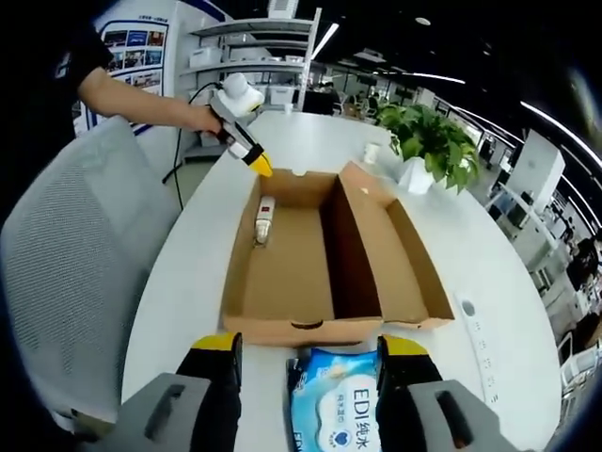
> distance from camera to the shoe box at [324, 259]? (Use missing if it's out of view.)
33.4 cm
